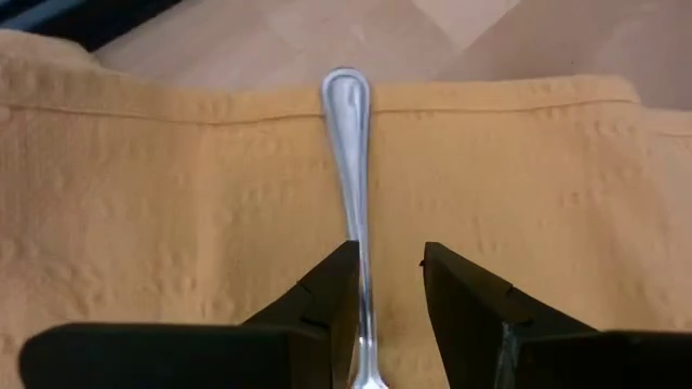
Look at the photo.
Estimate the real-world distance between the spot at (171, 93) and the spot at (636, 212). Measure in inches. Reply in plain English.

Between the spot at (171, 93) and the spot at (636, 212), the distance is 7.6 in.

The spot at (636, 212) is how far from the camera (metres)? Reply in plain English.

The depth of the spot at (636, 212) is 0.145 m.

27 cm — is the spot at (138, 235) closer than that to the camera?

Yes.

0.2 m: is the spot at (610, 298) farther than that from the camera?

No.

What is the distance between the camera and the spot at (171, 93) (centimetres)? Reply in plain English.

The spot at (171, 93) appears at a camera distance of 12.9 cm.

